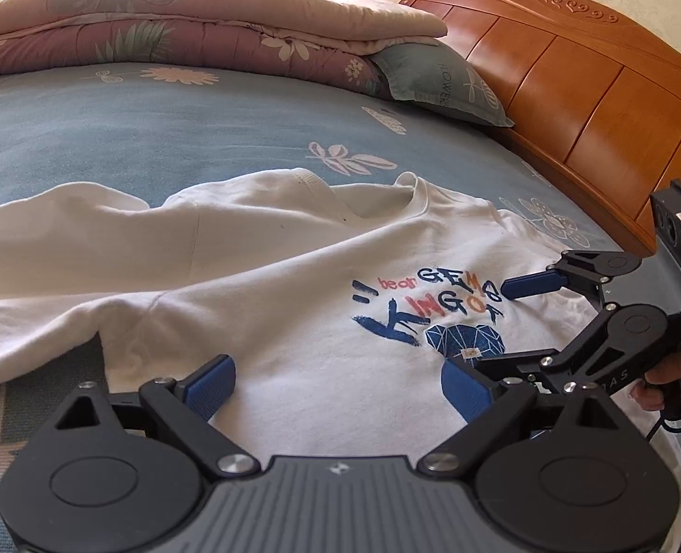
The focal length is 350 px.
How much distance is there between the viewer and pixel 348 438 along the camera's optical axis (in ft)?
0.45

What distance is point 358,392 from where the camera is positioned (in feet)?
0.52

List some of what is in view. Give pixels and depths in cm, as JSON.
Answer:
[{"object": "folded pink floral quilt", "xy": [178, 24], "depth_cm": 53.5}, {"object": "grey-green pillow", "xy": [446, 84], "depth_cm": 76.5}, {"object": "white T-shirt", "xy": [248, 291], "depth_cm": 17.5}, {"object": "blue floral sheet", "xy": [155, 127], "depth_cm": 31.3}, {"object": "wooden headboard", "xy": [576, 80], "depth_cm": 71.8}]

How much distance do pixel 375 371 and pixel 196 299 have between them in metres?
0.10

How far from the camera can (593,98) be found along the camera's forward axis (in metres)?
0.68

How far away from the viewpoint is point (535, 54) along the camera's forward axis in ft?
2.67

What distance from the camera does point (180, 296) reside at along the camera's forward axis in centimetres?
15.1

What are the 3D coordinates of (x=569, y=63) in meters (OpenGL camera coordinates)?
(0.686, 0.639, -0.732)

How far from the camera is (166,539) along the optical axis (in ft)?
0.12

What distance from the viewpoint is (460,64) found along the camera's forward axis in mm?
807

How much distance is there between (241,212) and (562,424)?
0.19 meters

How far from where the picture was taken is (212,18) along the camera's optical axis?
1.870ft

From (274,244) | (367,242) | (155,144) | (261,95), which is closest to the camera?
(274,244)

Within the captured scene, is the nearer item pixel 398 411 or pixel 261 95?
pixel 398 411

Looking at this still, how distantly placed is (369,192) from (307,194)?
61mm

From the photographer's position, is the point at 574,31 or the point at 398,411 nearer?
the point at 398,411

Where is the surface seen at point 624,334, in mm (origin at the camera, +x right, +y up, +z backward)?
(162, -33, -148)

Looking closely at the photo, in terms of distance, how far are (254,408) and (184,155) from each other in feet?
0.82
